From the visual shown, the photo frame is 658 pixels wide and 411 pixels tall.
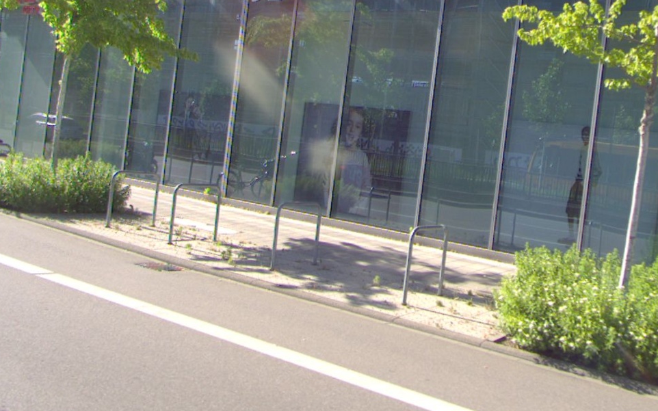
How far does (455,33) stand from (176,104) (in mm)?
7387

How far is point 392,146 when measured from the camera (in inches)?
2953

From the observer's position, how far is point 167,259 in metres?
9.16

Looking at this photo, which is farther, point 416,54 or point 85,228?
point 416,54

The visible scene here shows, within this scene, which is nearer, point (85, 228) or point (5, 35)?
point (85, 228)

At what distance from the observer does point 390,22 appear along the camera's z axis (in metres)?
12.6

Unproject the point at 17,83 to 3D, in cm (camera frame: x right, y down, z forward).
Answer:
(-891, -343, 2047)

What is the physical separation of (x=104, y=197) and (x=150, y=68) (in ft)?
8.65

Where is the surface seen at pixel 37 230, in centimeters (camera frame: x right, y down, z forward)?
(-414, 32, 1028)

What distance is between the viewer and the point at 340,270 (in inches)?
369

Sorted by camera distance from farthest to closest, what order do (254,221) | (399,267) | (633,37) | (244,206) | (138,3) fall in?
(244,206)
(254,221)
(138,3)
(399,267)
(633,37)

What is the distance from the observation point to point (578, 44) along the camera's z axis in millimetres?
6757

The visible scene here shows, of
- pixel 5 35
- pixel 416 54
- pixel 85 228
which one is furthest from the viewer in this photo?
pixel 416 54

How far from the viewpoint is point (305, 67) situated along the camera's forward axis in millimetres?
15353

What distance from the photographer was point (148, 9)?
12.2 meters

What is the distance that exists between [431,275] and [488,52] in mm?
65768

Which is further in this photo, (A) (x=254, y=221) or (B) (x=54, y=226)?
(A) (x=254, y=221)

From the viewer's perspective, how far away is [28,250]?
342 inches

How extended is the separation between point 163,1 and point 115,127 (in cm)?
531

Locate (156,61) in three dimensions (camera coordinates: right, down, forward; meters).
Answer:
(-3.21, -2.62, 13.05)

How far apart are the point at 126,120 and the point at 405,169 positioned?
19393mm

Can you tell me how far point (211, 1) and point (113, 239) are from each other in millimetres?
7273

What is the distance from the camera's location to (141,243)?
10058 mm
